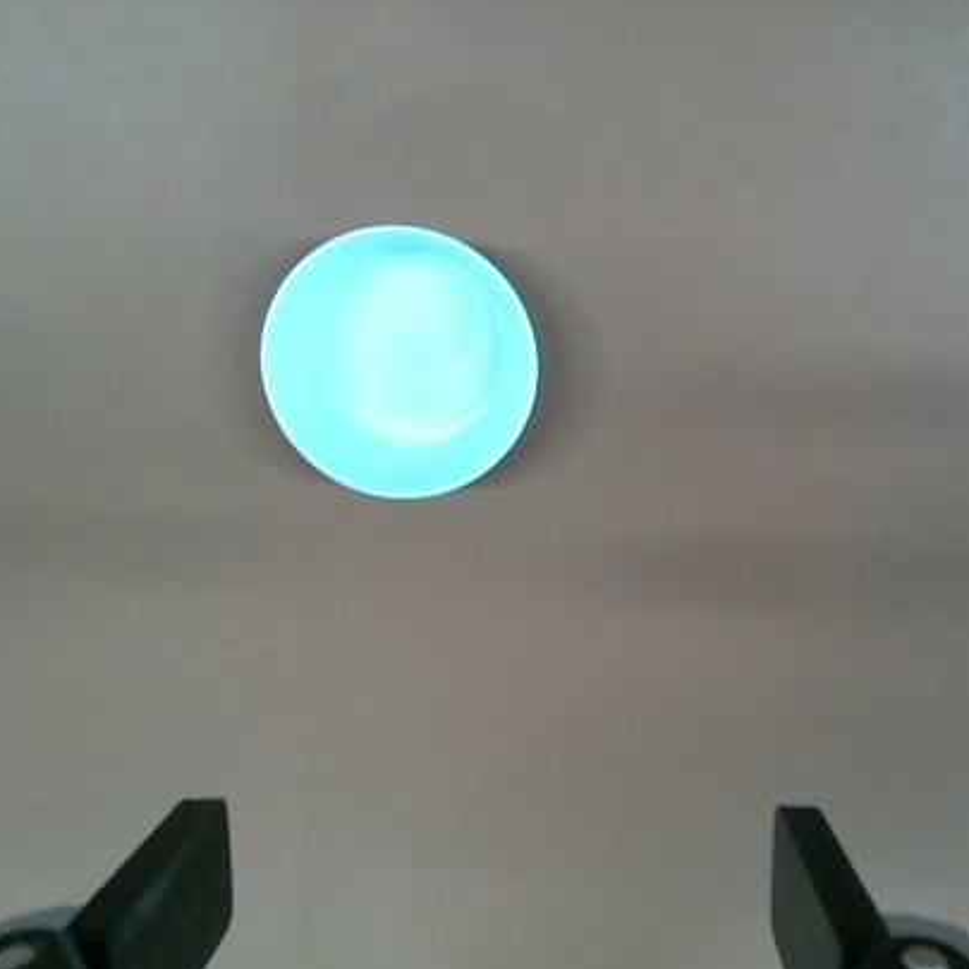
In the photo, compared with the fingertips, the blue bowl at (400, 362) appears higher.
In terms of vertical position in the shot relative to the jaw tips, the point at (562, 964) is further down.
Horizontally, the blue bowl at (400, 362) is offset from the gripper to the left.
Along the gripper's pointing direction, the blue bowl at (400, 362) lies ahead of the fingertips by 29.2 cm.
